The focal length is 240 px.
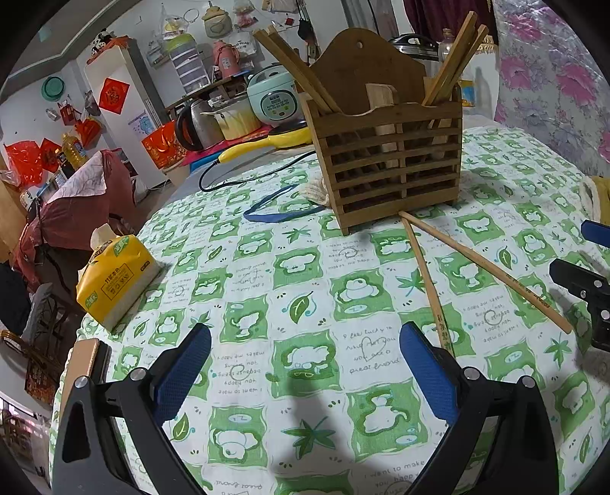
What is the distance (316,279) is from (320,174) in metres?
0.206

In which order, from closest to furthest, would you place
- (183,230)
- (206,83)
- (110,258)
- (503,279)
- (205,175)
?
(503,279) < (110,258) < (183,230) < (205,175) < (206,83)

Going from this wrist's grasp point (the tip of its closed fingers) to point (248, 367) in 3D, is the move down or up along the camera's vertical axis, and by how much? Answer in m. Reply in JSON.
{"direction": "down", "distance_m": 0.043}

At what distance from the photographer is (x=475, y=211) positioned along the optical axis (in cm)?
20.2

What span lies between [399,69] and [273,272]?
247mm

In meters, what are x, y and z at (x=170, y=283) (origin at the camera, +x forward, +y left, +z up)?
(0.249, 0.164, -0.029)

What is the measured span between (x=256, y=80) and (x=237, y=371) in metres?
0.867

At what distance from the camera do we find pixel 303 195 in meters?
0.279

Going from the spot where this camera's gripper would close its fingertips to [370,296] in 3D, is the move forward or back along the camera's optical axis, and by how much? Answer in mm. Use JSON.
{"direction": "forward", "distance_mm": 42}

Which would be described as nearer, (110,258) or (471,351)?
(471,351)

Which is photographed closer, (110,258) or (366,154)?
(366,154)

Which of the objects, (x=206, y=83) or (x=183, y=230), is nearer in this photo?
(x=183, y=230)

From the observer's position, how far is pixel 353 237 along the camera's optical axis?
0.743 ft

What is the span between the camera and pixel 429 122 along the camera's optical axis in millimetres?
161

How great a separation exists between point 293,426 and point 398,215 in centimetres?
21.2

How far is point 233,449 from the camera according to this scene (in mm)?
108

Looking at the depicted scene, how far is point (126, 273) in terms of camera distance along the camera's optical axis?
22.6 cm

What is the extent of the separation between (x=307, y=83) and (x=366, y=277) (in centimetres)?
15.6

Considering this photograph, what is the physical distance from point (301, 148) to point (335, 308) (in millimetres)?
440

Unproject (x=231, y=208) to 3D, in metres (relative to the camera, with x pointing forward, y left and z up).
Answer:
(0.347, 0.117, 0.080)

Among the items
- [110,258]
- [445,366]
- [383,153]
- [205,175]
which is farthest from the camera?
[205,175]

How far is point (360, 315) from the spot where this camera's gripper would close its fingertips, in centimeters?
5.1

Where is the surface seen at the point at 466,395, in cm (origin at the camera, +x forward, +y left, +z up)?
(5.5, -5.3, -4.5)

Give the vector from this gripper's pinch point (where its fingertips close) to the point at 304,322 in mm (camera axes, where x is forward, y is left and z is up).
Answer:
(40, 1, -12)

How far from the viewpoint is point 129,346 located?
0.190 metres

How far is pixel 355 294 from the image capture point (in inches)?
6.95

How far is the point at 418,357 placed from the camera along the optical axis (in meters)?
0.090
